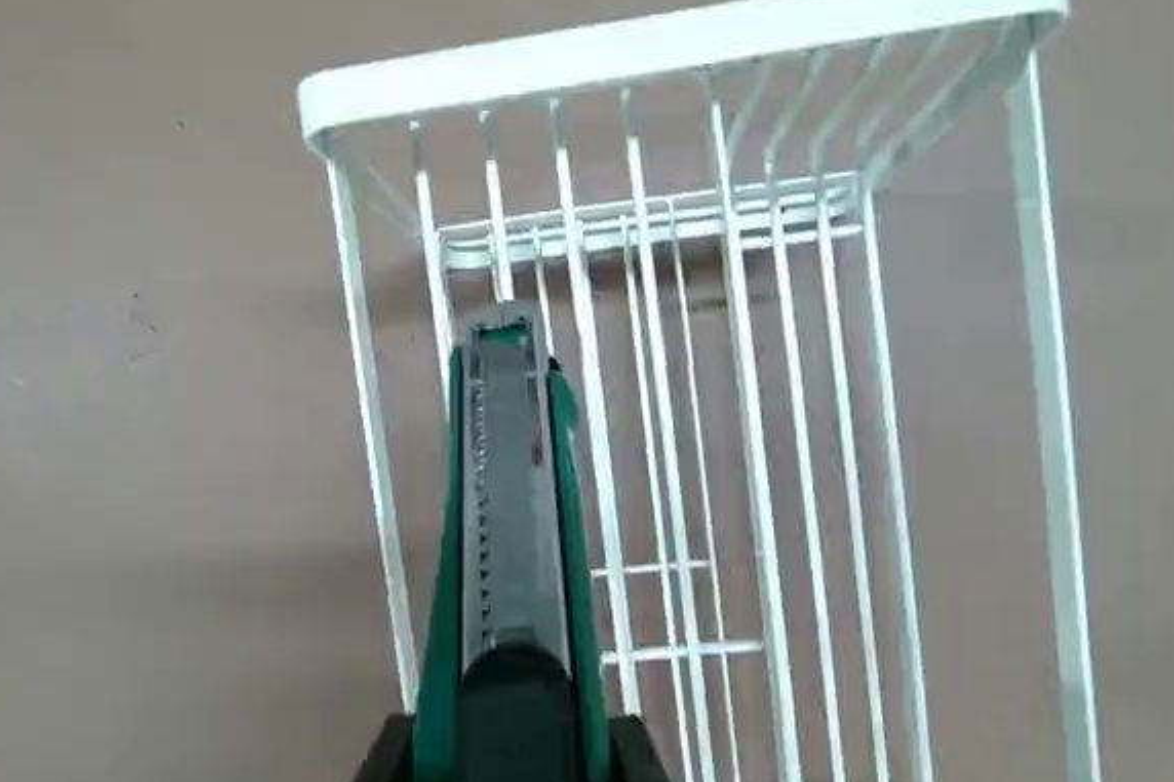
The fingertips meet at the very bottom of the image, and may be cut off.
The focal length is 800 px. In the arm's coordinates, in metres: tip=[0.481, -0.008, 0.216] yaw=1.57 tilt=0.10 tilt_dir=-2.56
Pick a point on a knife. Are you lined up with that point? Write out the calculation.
Knife: at (507, 524)
Where the gripper would land: (523, 745)
Gap right in the image ≈ -0.003 m
Gap up in the image ≈ 0.043 m
Image right, in the arm's axes = (cos(yaw), sin(yaw)) = (cos(1.57), sin(1.57)) = (0.001, 1.000)
Image up, in the arm's axes = (-sin(yaw), cos(yaw)) = (-1.000, 0.001)
Move = gap right × image right + gap up × image up = -0.003 × (0.001, 1.000) + 0.043 × (-1.000, 0.001) = (-0.043, -0.003) m
Goal = tip + move = (0.481, -0.008) + (-0.043, -0.003) = (0.438, -0.011) m
Distance to move = √((-0.043)² + (-0.003)²) = 0.043 m
Lined up (within 0.02 m)? 0.043 ≥ 0.02, so no
